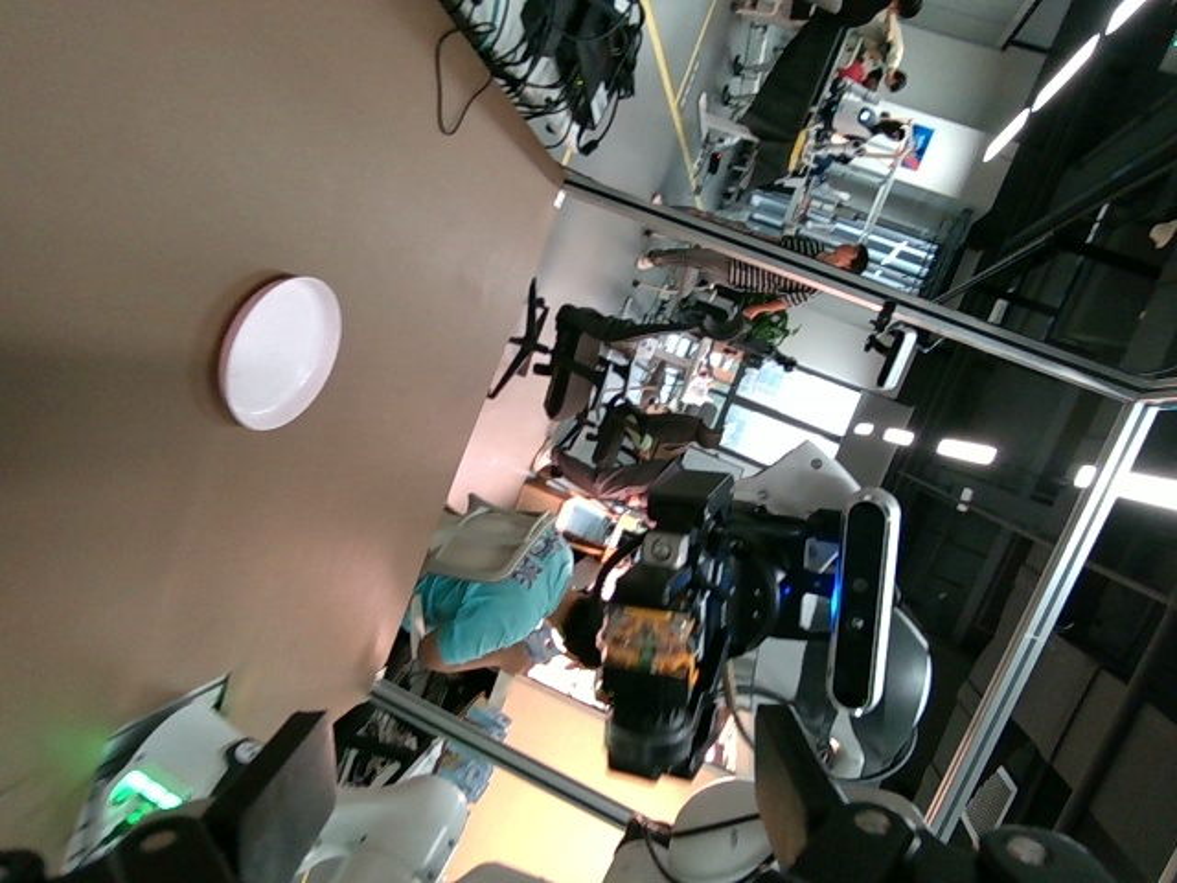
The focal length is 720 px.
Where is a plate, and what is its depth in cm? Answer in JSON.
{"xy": [280, 348], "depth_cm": 82.7}
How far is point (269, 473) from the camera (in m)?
0.917
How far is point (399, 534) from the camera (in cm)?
141.7
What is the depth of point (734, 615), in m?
0.369
